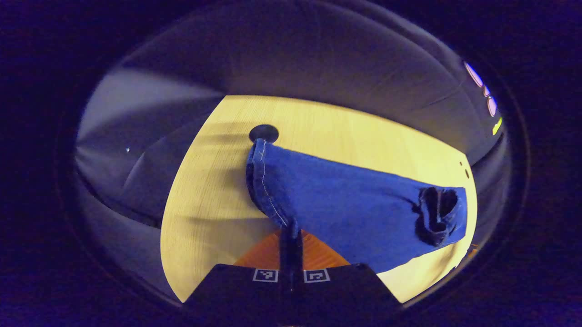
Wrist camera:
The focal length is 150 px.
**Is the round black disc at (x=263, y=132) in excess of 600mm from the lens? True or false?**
False.

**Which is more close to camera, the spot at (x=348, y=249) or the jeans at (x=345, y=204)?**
The spot at (x=348, y=249).

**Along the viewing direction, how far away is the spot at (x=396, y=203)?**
Roughly 215mm.

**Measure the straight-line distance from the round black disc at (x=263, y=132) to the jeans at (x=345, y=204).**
Roughly 207mm.

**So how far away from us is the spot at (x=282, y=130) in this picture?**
Roughly 274mm.

